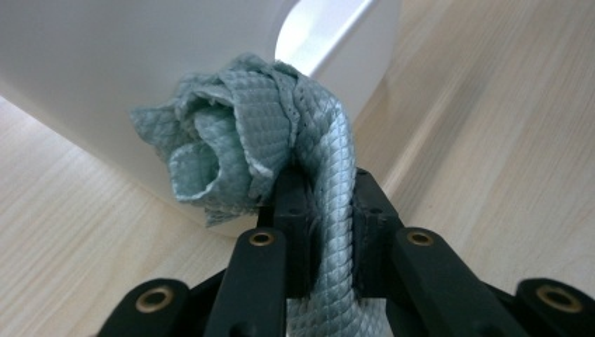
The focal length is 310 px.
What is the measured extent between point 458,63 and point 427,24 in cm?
4.6

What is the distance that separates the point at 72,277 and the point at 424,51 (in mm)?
274

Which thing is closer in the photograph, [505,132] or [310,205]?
[310,205]

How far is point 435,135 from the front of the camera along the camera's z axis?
0.609 ft

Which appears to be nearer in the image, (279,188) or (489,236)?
(279,188)

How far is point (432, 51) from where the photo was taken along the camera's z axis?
0.720 ft

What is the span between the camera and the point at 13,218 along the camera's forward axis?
207 millimetres

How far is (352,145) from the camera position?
0.092 meters

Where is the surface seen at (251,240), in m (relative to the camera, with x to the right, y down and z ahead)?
(-0.010, 0.017, 0.070)

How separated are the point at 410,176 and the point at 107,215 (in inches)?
7.50

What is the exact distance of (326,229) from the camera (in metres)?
0.082

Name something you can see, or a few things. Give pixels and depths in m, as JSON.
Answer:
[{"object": "quilted diamond weave", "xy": [260, 150], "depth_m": 0.089}]

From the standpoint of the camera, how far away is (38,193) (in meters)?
0.215

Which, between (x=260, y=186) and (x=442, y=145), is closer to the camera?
(x=260, y=186)

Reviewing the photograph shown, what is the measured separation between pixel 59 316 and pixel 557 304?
220 mm

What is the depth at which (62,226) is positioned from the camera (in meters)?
0.197

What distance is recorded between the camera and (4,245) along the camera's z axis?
0.648ft

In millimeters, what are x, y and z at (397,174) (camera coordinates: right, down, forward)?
(58, 4, 177)
